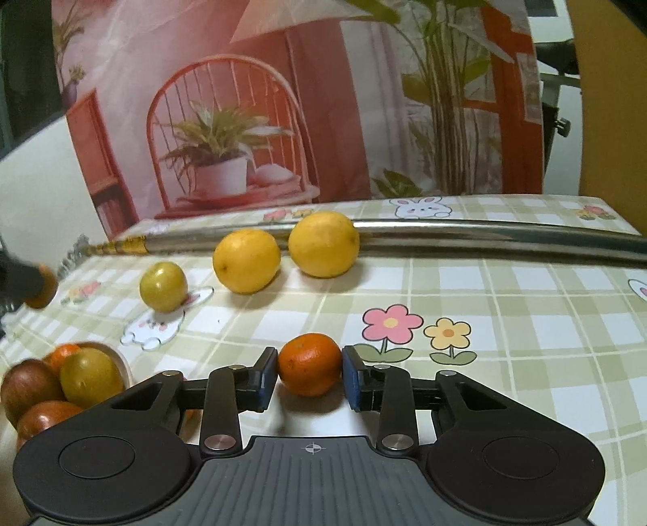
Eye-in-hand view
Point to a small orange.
<309, 363>

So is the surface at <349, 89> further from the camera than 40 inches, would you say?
no

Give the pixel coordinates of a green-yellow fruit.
<164, 286>

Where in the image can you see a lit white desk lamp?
not in frame

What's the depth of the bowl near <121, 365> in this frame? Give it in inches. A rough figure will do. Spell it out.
seven inches

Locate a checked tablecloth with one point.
<504, 324>

